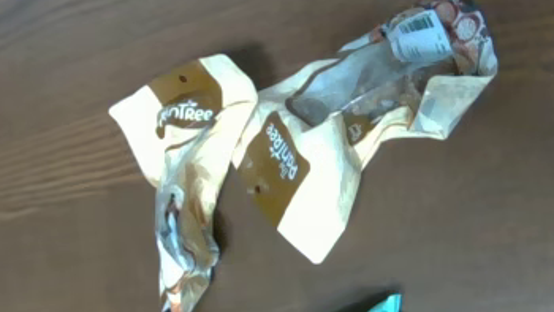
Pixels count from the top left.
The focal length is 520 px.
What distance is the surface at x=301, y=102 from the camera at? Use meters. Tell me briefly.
In camera coordinates, the surface at x=301, y=102 has a depth of 0.417 m.

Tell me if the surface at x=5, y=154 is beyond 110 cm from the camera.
no

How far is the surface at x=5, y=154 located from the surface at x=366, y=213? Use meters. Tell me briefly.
The distance of the surface at x=5, y=154 from the surface at x=366, y=213 is about 0.387 m.

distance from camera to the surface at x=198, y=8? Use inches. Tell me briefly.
From the lens, the surface at x=198, y=8 is about 19.6 in away.

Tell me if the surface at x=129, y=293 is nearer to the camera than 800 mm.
yes

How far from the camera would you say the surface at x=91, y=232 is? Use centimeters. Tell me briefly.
Relative to the camera, the surface at x=91, y=232 sits at a depth of 47.8 cm.

